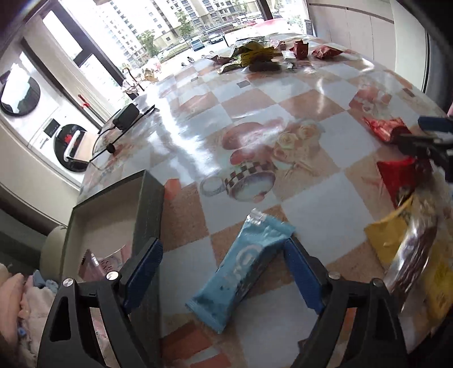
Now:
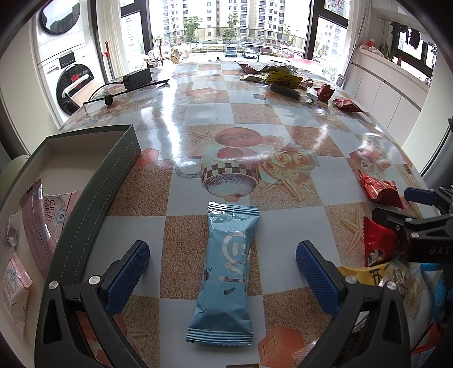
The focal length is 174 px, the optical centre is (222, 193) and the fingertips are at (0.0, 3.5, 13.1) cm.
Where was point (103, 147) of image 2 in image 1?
[129, 196]
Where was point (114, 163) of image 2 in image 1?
[145, 209]
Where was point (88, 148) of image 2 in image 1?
[117, 202]
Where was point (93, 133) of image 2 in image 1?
[114, 189]
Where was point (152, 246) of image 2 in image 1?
[207, 266]
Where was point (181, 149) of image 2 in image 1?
[198, 168]
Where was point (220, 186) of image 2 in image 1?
[245, 191]
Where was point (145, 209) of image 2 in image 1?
[189, 236]
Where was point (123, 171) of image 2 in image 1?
[158, 211]
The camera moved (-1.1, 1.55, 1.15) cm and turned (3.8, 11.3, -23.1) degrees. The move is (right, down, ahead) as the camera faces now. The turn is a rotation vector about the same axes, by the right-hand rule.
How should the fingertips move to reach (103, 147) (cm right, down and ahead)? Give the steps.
Same point in image 1: (129, 196)
Lens distortion: too large to triangulate
Depth by eye ≈ 16.1 cm
Right of the camera ≈ -13.6 cm
Down from the camera ≈ -5.2 cm
From the fingertips = (right, down, depth) - fingertips = (-13.6, -5.2, 16.1) - (0.0, 3.5, 13.1) = (-13.6, -8.7, 3.0) cm
Between the fingers? no
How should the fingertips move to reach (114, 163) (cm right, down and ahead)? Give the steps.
Same point in image 1: (145, 209)
Lens distortion: too large to triangulate
Depth by eye ≈ 12.7 cm
Right of the camera ≈ -9.2 cm
Down from the camera ≈ -2.6 cm
From the fingertips = (right, down, depth) - fingertips = (-9.2, -2.6, 12.7) - (0.0, 3.5, 13.1) = (-9.2, -6.1, -0.4) cm
Between the fingers? no
